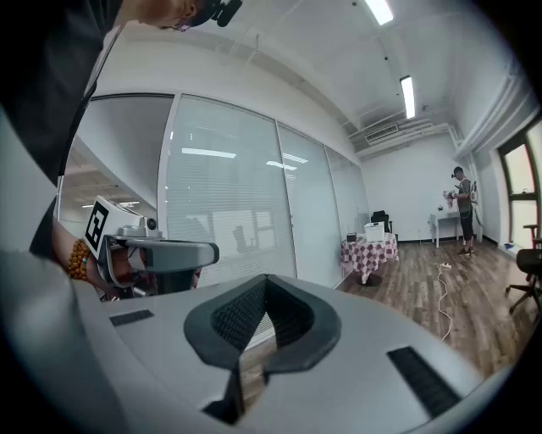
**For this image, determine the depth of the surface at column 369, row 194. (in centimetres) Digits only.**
337.4

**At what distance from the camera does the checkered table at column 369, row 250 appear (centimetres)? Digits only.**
139.4

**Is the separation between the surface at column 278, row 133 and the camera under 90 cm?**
No

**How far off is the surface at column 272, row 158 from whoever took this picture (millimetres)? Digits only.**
1325

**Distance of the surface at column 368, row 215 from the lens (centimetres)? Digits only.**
323.5

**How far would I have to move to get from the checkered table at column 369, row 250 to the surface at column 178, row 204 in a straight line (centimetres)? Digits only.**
210.2

